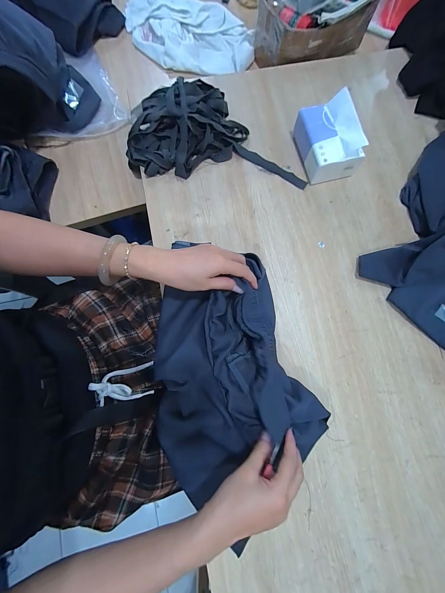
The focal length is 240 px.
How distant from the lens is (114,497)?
361mm

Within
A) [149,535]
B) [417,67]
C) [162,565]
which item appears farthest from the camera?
[417,67]

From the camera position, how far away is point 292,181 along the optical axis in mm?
461

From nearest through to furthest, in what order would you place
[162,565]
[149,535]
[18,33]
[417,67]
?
[162,565], [149,535], [18,33], [417,67]

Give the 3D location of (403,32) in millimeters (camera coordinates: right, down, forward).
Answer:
(395, -578, 525)

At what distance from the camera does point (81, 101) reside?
52.3 centimetres

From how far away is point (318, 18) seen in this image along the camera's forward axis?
44.3 cm

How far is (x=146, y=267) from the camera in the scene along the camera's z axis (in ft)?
1.007

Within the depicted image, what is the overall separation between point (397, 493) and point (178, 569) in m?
0.333

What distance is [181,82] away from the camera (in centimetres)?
41.8

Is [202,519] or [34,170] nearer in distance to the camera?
[202,519]

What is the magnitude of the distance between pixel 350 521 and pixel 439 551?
0.432ft

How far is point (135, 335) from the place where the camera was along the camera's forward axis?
39.8cm

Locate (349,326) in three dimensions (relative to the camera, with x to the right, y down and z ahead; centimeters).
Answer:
(21.8, 5.2, 41.1)

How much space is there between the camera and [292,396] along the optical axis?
1.161 feet

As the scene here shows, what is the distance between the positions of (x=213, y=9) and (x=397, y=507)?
102.7cm

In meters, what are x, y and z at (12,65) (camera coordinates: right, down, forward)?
(-0.313, -0.345, 0.358)

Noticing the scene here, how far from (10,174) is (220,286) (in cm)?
44.1

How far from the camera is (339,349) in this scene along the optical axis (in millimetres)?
406

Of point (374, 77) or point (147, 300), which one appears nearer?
point (147, 300)

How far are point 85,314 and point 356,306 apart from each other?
0.448m

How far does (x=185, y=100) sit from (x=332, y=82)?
1.048ft

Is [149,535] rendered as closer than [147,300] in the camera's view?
Yes
